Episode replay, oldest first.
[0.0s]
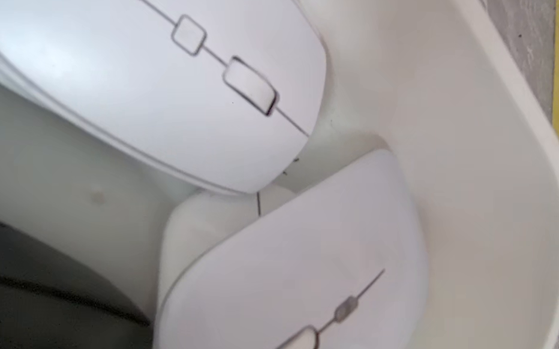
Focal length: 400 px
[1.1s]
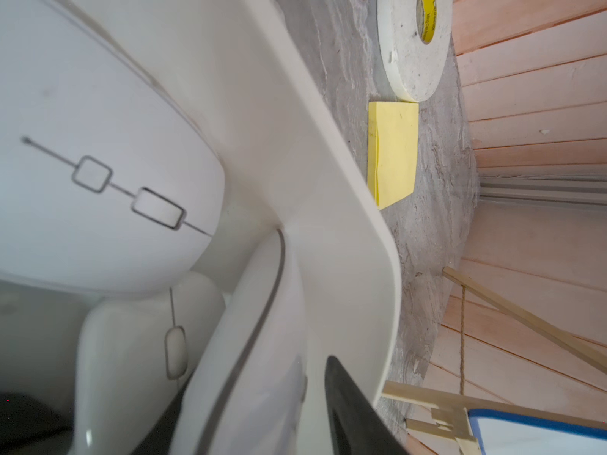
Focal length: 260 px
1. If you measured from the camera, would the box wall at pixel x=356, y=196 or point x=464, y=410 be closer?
the box wall at pixel x=356, y=196
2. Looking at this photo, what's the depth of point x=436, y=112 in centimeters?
about 31 cm
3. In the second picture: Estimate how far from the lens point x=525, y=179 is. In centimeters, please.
about 51 cm
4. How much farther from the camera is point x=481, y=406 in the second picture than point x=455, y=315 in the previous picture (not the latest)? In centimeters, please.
11 cm
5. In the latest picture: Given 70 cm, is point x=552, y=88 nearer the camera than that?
yep
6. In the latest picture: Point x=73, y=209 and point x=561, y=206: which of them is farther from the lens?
point x=561, y=206
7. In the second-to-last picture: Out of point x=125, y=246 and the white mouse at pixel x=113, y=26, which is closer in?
the white mouse at pixel x=113, y=26
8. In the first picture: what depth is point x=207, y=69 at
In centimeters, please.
about 10 cm
